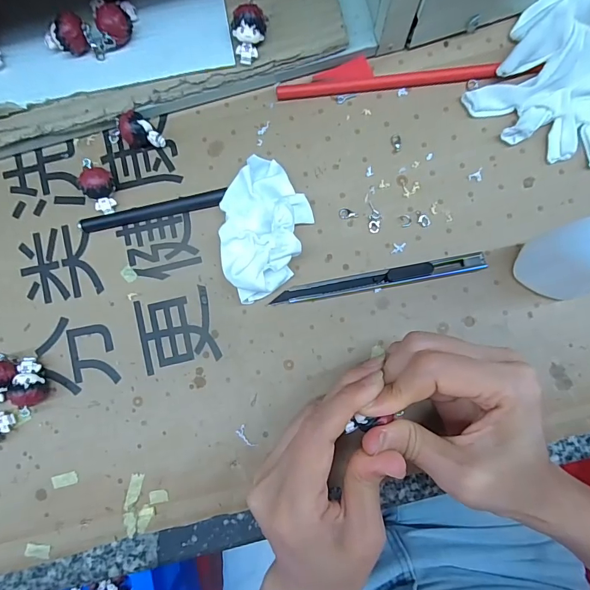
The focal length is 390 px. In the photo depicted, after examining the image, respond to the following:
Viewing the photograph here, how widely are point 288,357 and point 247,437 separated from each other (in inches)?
2.22

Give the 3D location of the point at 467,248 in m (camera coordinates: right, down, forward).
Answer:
(0.110, -0.029, 0.258)

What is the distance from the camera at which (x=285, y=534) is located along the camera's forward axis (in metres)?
0.170

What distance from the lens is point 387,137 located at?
0.895 ft

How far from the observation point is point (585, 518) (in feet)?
0.644

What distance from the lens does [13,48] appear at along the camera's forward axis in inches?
10.34

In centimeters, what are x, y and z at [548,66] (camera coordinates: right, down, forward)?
(15.5, -13.8, 25.9)

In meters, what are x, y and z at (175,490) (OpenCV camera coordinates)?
(-0.075, 0.123, 0.237)

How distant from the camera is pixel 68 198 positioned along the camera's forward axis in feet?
0.887

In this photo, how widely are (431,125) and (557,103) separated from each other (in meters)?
0.076

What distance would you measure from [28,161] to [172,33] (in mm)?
128

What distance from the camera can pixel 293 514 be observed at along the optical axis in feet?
0.557

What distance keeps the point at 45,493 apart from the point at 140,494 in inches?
2.41

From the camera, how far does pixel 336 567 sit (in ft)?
0.590

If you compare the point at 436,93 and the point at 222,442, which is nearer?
the point at 222,442

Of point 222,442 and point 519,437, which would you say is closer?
point 519,437

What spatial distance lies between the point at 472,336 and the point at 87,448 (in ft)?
0.836

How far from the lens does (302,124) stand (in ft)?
0.906

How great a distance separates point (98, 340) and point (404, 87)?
0.860 feet

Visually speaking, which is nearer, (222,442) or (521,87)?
(222,442)

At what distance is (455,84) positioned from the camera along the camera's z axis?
0.279 meters
